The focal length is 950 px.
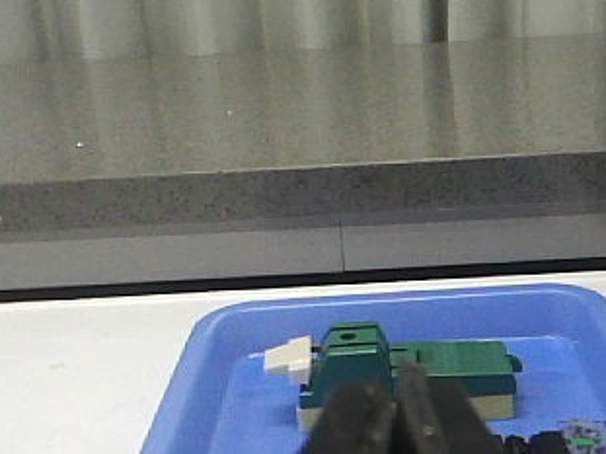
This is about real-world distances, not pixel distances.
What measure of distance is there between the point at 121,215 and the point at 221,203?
0.252 ft

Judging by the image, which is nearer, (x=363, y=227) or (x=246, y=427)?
(x=246, y=427)

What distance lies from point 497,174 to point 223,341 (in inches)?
9.67

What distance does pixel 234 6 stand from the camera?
128.7 centimetres

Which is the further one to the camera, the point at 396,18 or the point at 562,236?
the point at 396,18

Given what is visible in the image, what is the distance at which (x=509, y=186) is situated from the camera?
28.09 inches

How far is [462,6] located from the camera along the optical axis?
1249mm

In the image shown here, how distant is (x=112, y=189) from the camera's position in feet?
2.426

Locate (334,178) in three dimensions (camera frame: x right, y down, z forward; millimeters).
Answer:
(24, -37, 723)

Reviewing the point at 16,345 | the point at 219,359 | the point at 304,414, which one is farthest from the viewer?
the point at 16,345

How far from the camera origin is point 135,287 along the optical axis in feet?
2.546

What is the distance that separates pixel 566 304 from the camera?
0.613 meters

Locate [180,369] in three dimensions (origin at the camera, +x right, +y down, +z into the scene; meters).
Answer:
(-0.071, 0.083, 0.568)

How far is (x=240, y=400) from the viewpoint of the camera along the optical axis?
1.914 feet

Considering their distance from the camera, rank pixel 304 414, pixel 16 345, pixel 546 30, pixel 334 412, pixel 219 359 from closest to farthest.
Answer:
pixel 334 412, pixel 304 414, pixel 219 359, pixel 16 345, pixel 546 30

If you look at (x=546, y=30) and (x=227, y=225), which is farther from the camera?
(x=546, y=30)

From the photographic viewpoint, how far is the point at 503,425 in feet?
1.720

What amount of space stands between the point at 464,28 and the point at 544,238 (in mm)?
596

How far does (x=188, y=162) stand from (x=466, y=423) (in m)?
0.673

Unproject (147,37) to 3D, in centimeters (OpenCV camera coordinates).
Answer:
(-21.1, -25.9, 133.5)

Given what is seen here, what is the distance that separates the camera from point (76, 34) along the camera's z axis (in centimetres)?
132.8

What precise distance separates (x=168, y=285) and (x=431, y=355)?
29.0 centimetres

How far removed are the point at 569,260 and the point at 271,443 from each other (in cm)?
31.9
